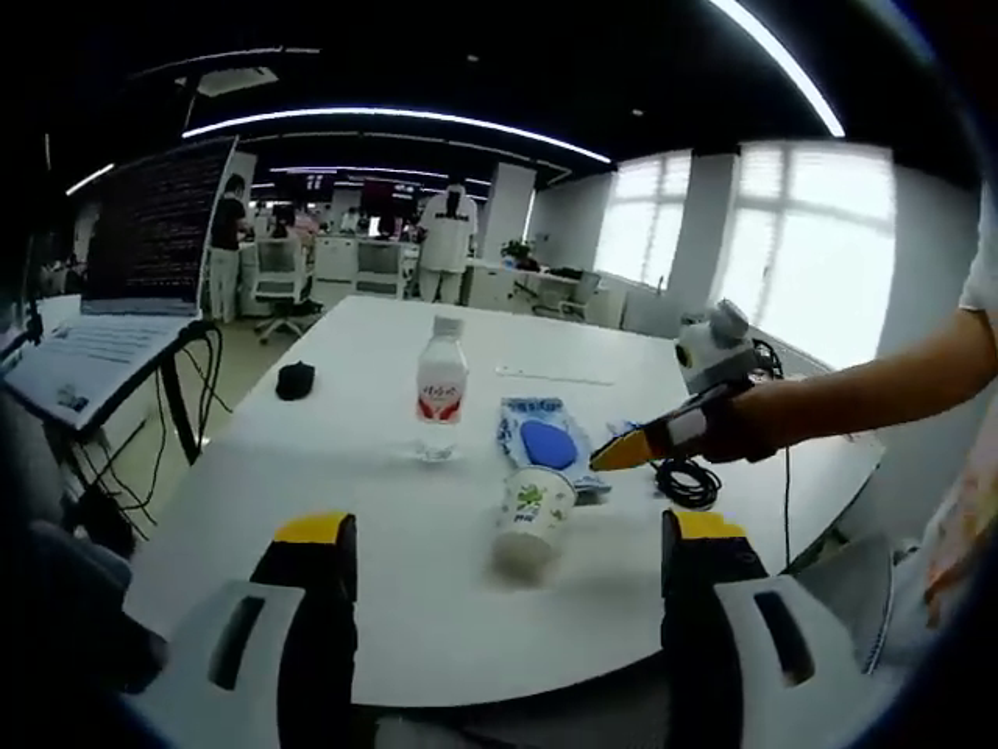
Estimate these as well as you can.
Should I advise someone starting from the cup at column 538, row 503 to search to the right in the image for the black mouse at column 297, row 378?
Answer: no
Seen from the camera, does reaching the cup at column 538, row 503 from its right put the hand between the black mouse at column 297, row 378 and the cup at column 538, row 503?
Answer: no
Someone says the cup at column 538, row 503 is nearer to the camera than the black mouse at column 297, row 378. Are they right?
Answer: yes
